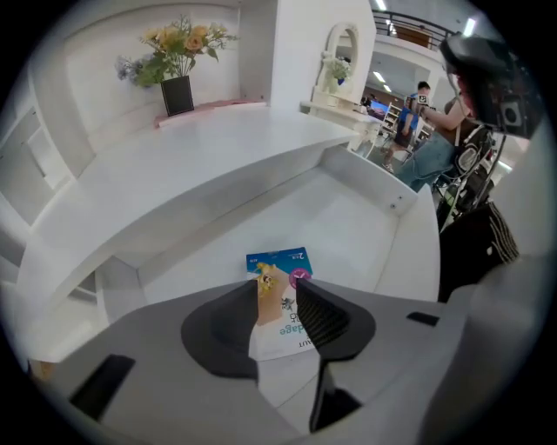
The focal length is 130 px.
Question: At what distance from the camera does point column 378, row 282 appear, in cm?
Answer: 18 centimeters

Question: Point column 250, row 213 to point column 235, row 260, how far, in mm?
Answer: 99 millimeters

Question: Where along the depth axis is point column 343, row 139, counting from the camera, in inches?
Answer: 10 inches

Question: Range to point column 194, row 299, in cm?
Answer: 6 centimeters

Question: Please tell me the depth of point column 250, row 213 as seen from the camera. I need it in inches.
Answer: 10 inches

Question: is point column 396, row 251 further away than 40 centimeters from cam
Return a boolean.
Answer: false

